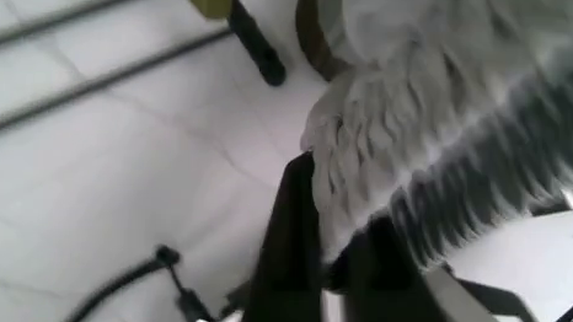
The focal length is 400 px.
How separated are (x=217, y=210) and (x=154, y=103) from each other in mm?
223

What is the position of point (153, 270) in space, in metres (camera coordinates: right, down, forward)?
(-0.217, 0.179, 0.641)

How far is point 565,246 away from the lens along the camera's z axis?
0.856m

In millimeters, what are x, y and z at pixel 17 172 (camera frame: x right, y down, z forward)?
(-434, 19, 638)

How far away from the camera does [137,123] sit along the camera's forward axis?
2.300 feet

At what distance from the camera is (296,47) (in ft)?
2.633

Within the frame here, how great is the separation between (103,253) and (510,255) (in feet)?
2.571

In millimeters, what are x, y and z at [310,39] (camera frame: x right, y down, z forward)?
(44, -220, 733)

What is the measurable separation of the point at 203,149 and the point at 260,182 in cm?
11.7

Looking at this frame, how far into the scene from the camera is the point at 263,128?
29.41 inches

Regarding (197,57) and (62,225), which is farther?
(197,57)

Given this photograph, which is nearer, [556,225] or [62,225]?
[62,225]

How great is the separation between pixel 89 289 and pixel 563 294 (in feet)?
3.015

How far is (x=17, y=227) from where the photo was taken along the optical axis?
2.024 ft

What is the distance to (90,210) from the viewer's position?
64.7 centimetres

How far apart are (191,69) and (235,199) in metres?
0.258

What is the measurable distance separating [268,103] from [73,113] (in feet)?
1.120

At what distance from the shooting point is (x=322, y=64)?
730 millimetres

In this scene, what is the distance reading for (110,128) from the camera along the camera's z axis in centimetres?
68.8

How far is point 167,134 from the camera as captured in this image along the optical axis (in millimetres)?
708
